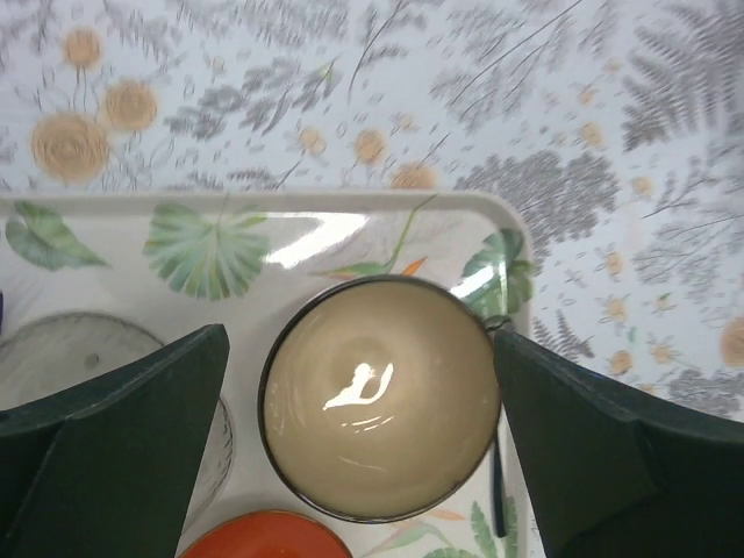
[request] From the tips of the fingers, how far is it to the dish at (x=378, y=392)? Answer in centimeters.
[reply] ~14.9 cm
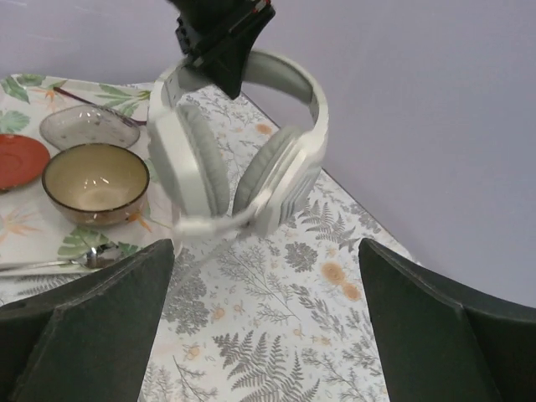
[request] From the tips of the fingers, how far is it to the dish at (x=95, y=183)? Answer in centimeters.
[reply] ~42.9 cm
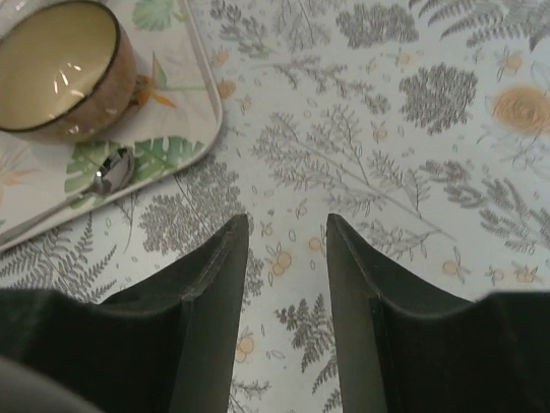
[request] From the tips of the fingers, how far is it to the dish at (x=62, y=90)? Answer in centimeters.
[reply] ~31.7 cm
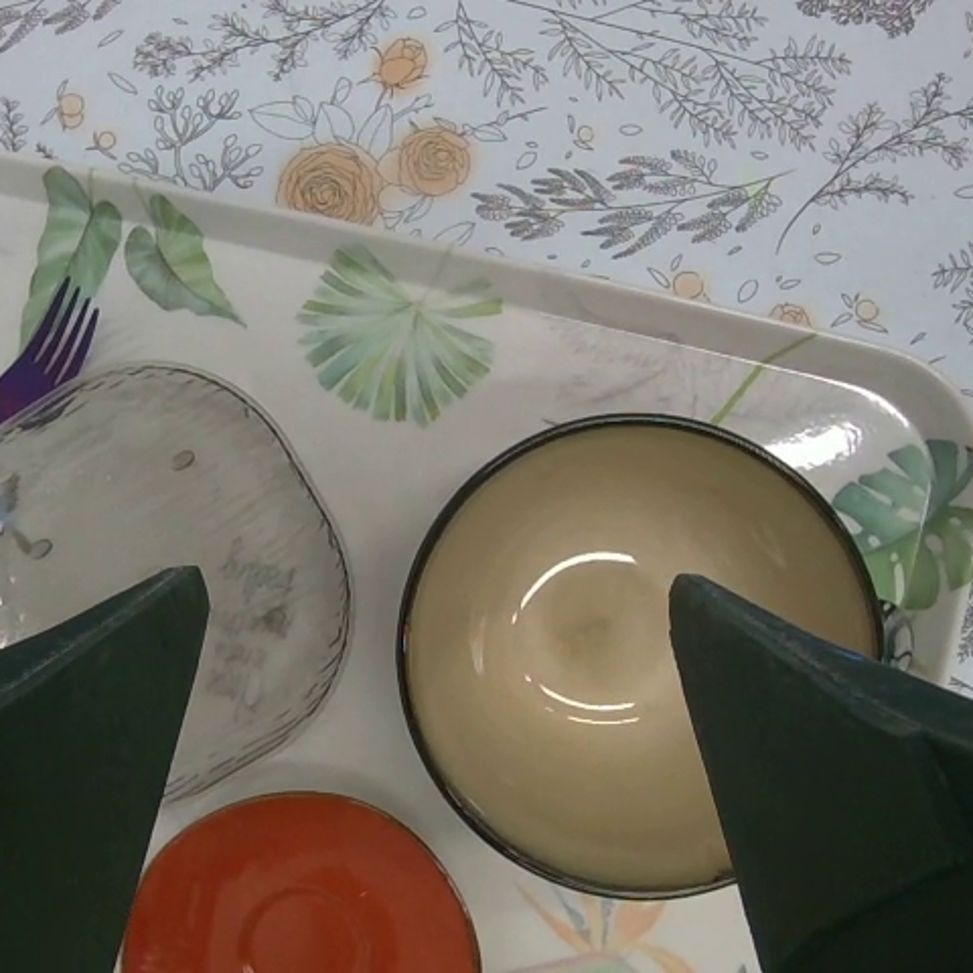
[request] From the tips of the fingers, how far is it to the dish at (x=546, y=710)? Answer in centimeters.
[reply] ~12.8 cm
